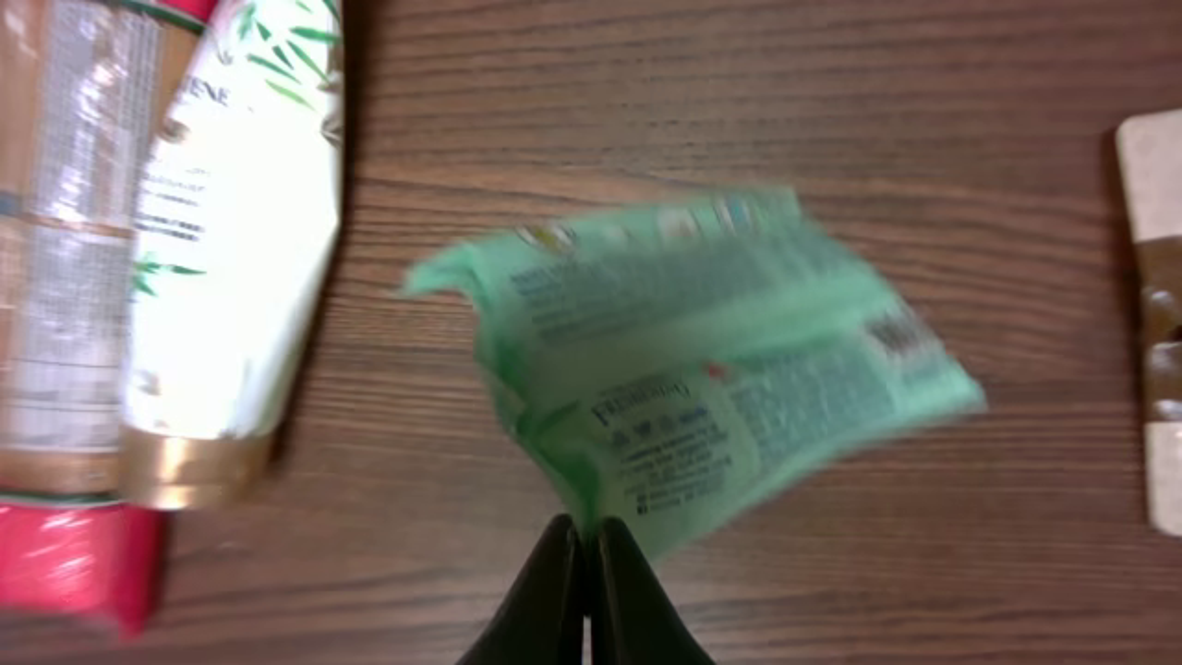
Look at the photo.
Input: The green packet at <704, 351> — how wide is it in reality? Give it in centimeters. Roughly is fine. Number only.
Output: 15
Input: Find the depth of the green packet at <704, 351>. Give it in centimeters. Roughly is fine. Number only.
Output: 23
